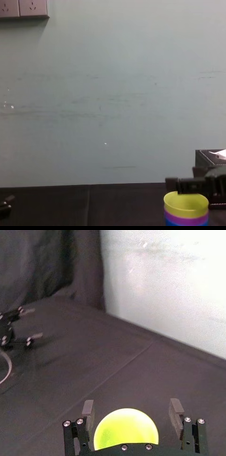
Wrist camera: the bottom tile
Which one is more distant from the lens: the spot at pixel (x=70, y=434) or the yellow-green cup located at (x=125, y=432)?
The yellow-green cup located at (x=125, y=432).

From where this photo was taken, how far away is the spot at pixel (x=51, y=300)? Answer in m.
Its depth is about 0.830 meters.

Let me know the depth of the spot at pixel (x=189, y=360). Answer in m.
Depth: 0.420 meters.

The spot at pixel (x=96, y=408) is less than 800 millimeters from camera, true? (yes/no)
yes

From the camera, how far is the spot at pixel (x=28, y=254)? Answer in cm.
Approximately 72.5 centimeters.

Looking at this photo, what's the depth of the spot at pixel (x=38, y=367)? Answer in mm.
Maybe 456 millimeters.

